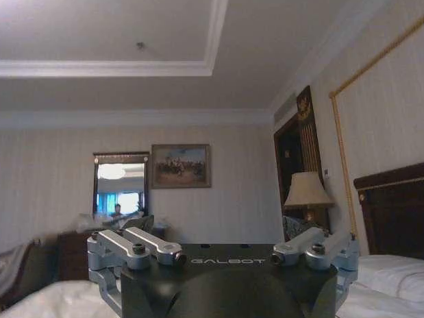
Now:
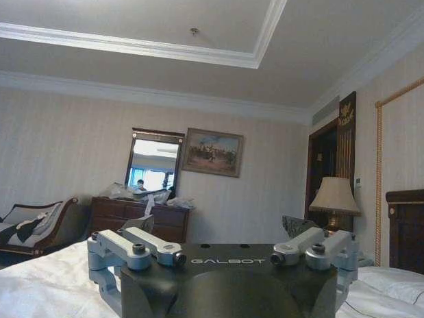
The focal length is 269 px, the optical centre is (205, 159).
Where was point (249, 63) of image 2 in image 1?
[202, 71]
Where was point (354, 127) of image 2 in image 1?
[313, 120]
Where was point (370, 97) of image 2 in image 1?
[324, 89]
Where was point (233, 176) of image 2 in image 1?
[205, 187]
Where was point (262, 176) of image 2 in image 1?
[234, 182]
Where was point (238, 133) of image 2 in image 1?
[203, 142]
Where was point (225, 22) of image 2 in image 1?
[170, 32]
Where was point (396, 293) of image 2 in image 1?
[379, 283]
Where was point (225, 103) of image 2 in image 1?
[186, 114]
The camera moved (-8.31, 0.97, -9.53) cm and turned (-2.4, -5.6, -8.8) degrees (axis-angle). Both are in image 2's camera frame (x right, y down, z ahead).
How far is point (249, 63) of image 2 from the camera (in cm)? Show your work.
In image 1: (202, 71)
Lens distortion: small
Corrected for the turn = (202, 71) rotated by (2.4, 5.6, 8.8) degrees = (243, 60)
Disparity in x = 243 − 249 = -6 px, too small to triangulate
Depth by eye ≈ 298.9 cm
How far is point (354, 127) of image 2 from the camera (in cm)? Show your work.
In image 1: (313, 120)
Lens distortion: small
Corrected for the turn = (313, 120) rotated by (2.4, 5.6, 8.8) degrees = (351, 126)
Disparity in x = 351 − 354 = -3 px, too small to triangulate
Depth by eye ≈ 268.7 cm
